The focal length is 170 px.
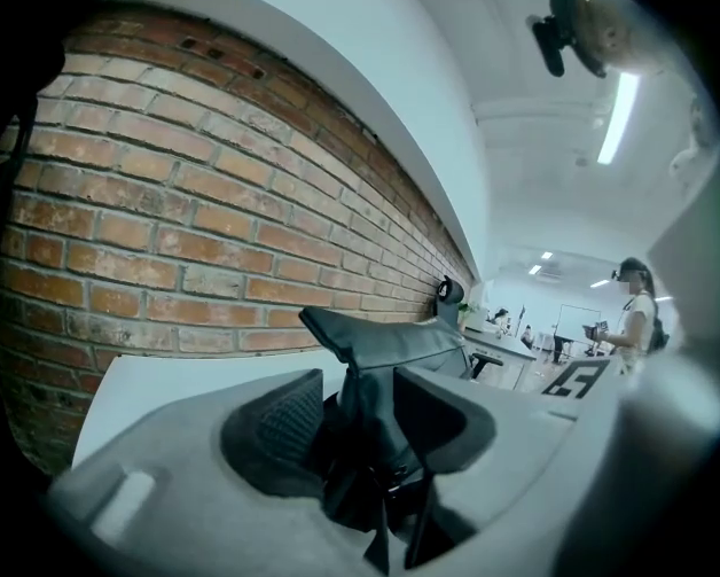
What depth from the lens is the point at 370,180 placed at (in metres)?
0.504

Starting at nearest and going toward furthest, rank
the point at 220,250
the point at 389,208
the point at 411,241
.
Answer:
the point at 220,250 → the point at 389,208 → the point at 411,241

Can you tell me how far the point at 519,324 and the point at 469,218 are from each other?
4528 millimetres

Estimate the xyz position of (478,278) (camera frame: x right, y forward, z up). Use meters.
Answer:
(1.650, 2.127, 0.143)

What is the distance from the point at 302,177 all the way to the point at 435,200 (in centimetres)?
61.1

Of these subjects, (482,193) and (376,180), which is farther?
(482,193)

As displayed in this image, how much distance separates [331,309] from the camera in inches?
19.66

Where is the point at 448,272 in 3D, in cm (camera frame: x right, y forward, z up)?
(71.6, 130.0, 13.0)

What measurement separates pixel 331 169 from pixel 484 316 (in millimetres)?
1776

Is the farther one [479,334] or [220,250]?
[479,334]

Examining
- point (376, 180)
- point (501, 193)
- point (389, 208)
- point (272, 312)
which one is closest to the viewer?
point (272, 312)

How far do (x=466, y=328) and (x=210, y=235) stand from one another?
1.929 meters

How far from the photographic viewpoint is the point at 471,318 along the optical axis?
1506 millimetres

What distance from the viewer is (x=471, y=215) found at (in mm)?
1048

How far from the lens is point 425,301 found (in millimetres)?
1034

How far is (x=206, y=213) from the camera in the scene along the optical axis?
0.776ft

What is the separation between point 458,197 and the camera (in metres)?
0.749

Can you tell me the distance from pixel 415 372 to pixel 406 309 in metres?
0.792

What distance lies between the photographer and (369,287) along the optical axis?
0.605m

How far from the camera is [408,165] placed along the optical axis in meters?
0.532

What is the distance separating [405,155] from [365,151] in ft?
0.454

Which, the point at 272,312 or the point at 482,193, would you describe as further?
the point at 482,193

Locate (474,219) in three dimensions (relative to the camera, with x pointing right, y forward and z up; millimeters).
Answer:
(869, 1127, 526)
